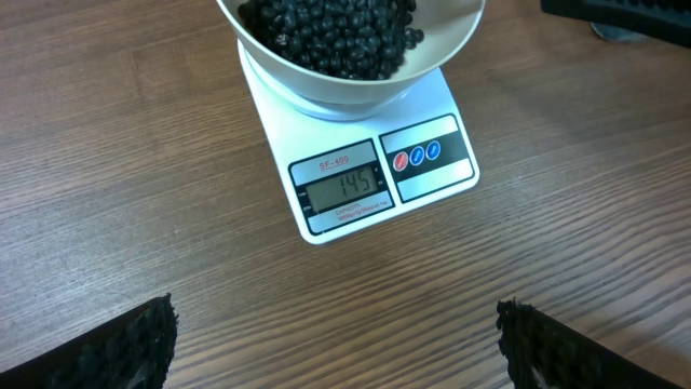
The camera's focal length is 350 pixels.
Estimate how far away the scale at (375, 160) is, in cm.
28.0
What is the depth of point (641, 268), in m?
0.309
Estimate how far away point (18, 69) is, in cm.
25.8
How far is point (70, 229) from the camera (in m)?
0.243
